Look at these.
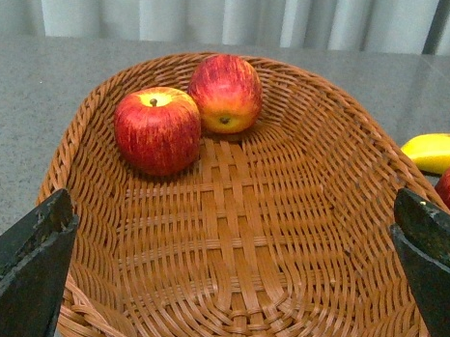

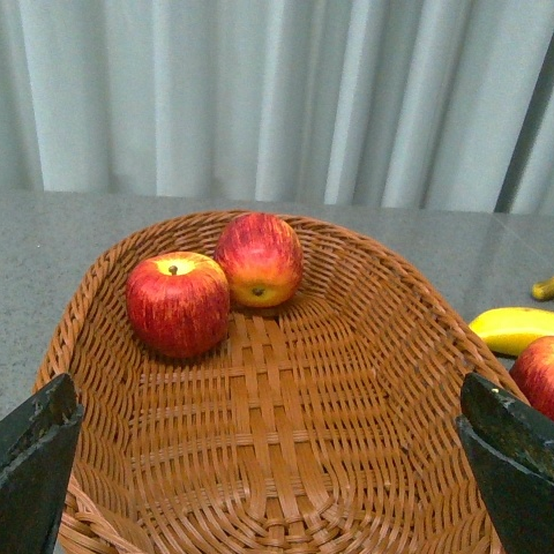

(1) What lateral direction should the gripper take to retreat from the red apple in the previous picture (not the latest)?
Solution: right
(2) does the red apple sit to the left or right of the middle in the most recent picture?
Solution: left
